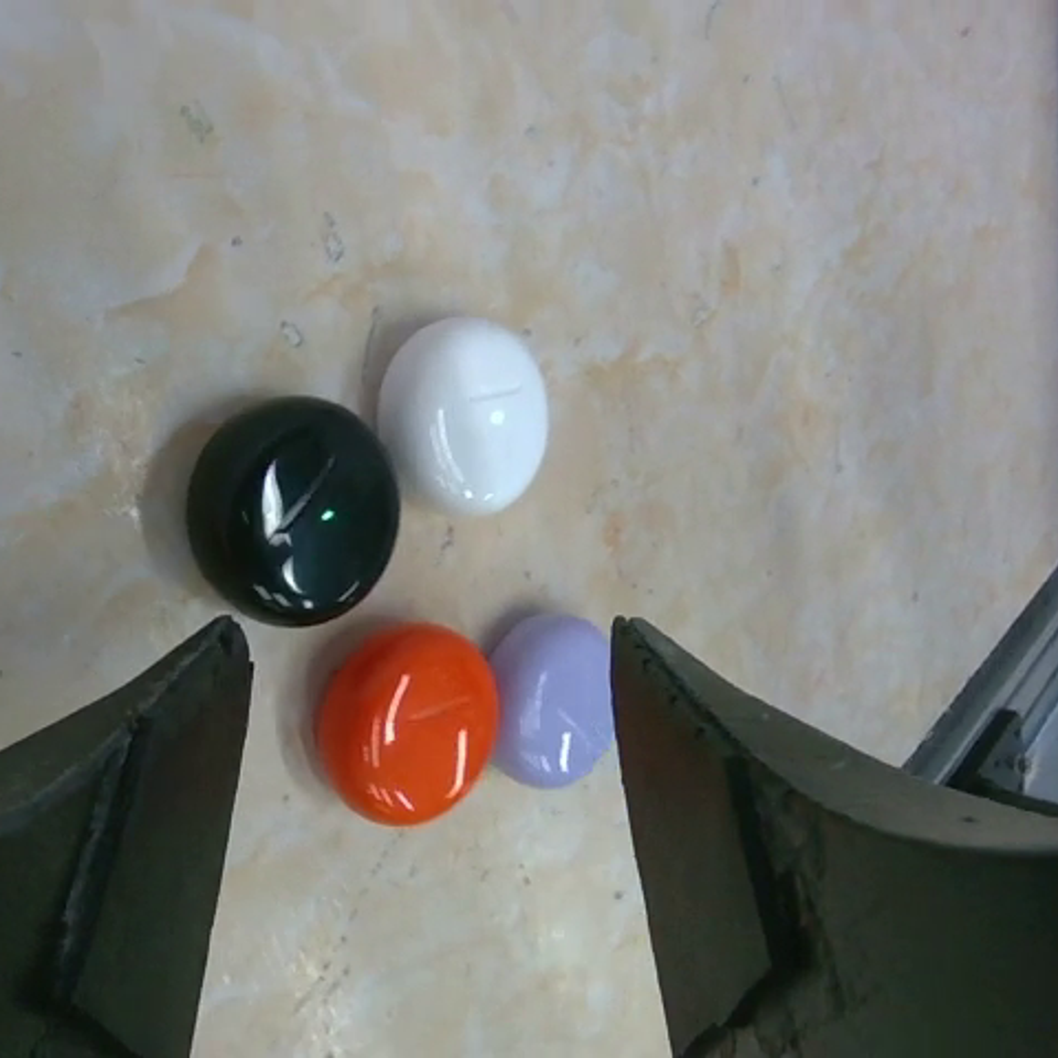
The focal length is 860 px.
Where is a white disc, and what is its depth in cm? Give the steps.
Location: (463, 413)
Edges: (461, 318), (461, 512)
Apparent span = 512 - 318 = 194 px
Actual span: about 4.6 cm
Depth = focal length * actual span / apparent span = 860 * 4.6 / 194 = 20.4 cm
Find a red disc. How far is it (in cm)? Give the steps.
Location: (408, 721)
Edges: (339, 793), (480, 652)
Apparent span = sqrt((480 - 339)^2 + (793 - 652)^2) = 199 px
Actual span: about 4.7 cm
Depth = focal length * actual span / apparent span = 860 * 4.7 / 199 = 20.3 cm
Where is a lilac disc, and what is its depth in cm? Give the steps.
Location: (554, 699)
Edges: (548, 613), (556, 787)
Apparent span = sqrt((556 - 548)^2 + (787 - 613)^2) = 174 px
Actual span: about 4.7 cm
Depth = focal length * actual span / apparent span = 860 * 4.7 / 174 = 23.2 cm
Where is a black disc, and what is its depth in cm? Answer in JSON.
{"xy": [294, 510], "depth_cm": 17.2}
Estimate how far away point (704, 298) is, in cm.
30.1
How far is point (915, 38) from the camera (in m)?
0.402
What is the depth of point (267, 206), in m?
0.188
